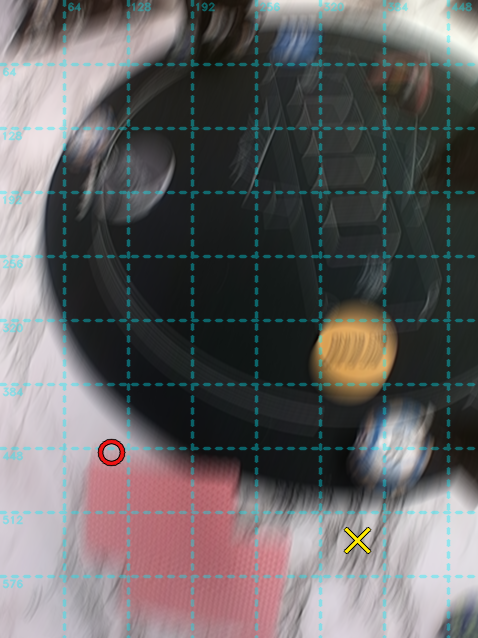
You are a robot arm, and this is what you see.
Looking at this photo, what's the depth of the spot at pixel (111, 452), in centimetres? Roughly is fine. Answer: 21
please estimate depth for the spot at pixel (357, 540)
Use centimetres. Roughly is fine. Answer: 19
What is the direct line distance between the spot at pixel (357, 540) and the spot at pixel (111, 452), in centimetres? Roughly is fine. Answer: 16
